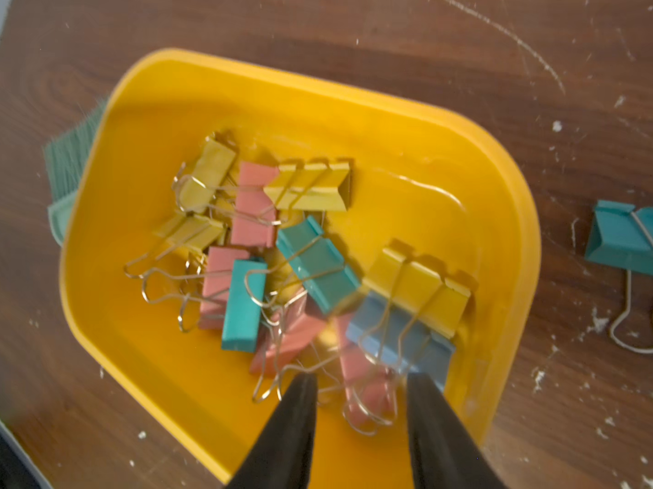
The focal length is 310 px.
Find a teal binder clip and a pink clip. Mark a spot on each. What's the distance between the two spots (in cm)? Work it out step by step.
Teal binder clip: at (243, 312), depth ≈ 18.9 cm
Pink clip: at (252, 234), depth ≈ 20.5 cm
Gap in the image plane ≈ 4.4 cm
Depth gap = 20.5 - 18.9 = 1.6 cm
Distance = sqrt(gap in the image plane^2 + depth gap^2) = sqrt(4.4^2 + 1.6^2) = 4.7 cm
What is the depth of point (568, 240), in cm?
15.4
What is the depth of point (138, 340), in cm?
18.5
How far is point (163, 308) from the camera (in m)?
0.219
